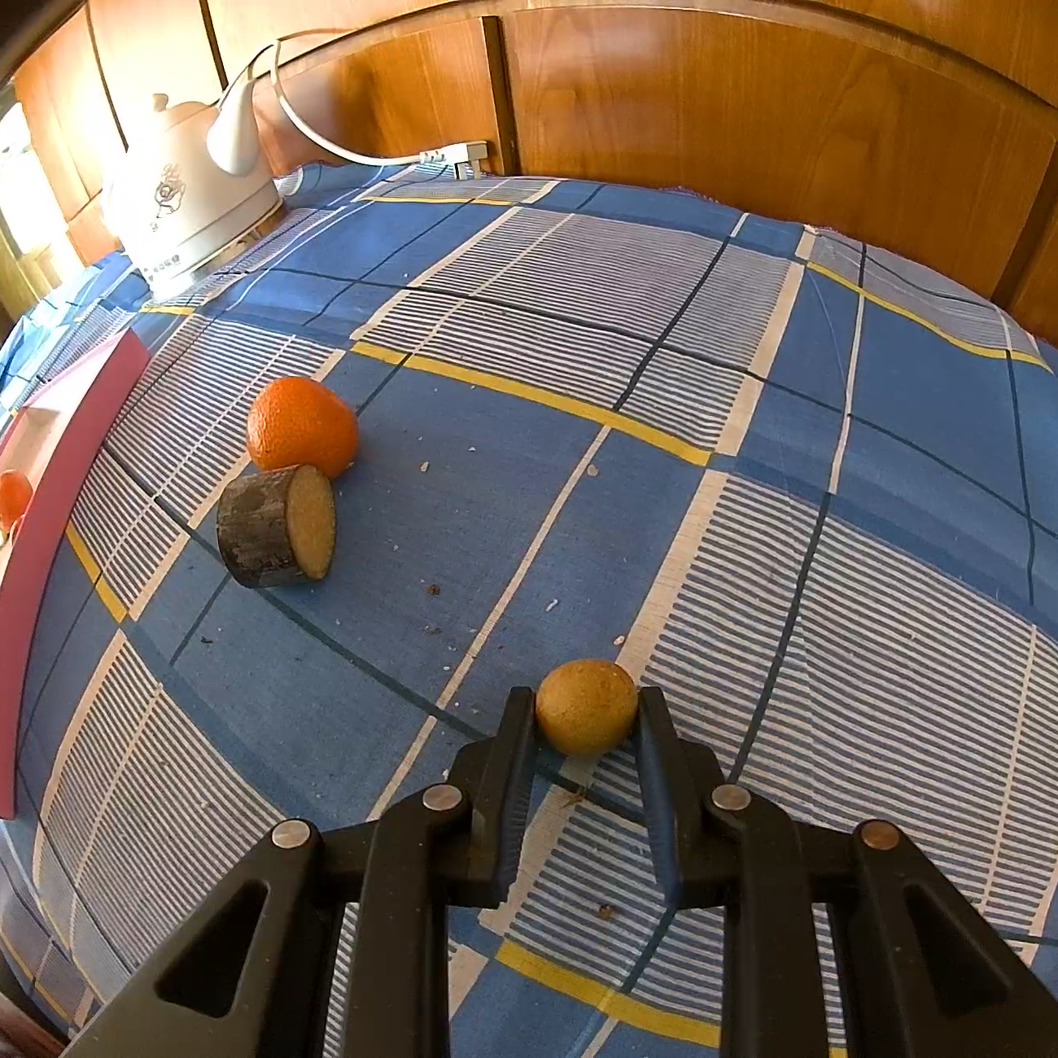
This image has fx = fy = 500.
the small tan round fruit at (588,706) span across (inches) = 0.9
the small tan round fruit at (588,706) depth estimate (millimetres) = 106
